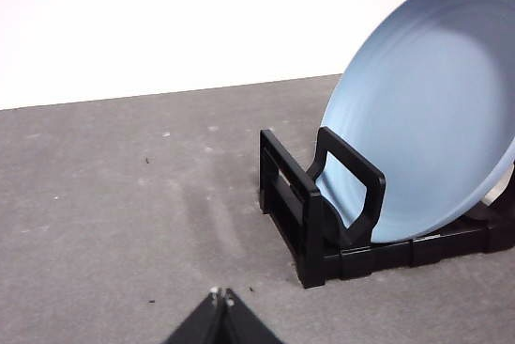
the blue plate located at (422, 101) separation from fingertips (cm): 27.7
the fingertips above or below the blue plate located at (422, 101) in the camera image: below
